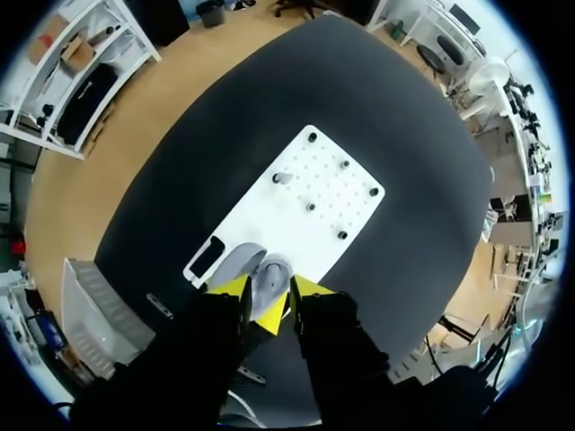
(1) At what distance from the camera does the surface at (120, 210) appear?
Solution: approximately 0.265 meters
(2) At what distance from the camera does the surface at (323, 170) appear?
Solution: approximately 0.261 meters
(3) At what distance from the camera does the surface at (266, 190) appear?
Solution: approximately 0.259 meters
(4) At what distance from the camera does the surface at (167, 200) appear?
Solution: approximately 0.265 meters
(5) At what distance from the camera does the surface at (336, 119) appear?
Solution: approximately 0.272 meters
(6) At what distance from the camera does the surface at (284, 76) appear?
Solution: approximately 0.275 meters
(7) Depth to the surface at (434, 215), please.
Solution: approximately 0.267 meters
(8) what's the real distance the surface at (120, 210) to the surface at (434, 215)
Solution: approximately 0.584 meters
